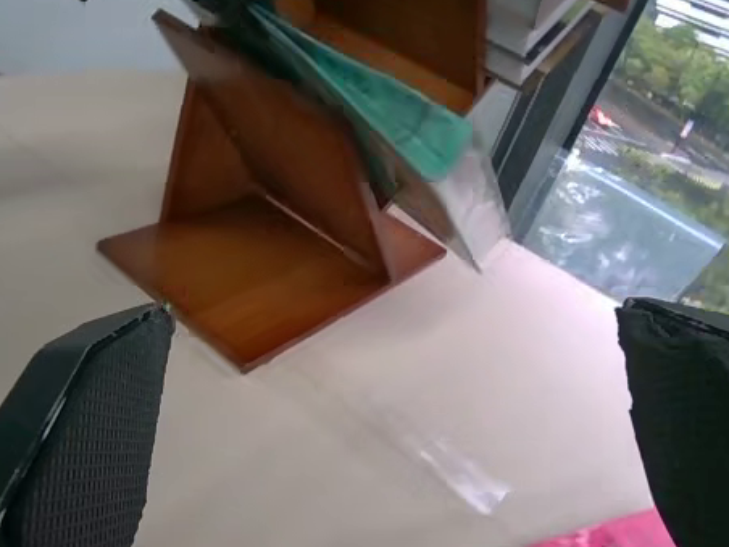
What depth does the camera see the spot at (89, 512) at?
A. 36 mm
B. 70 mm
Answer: B.
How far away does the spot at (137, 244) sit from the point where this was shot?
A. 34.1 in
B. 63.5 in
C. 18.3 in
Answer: C.
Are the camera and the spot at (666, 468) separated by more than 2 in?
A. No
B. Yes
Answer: B.
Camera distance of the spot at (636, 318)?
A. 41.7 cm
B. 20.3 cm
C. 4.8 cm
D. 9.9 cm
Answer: D.
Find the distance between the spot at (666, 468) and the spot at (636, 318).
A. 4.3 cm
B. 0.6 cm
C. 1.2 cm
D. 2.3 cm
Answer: D.
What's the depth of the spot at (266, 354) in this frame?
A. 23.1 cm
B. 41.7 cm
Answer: B.
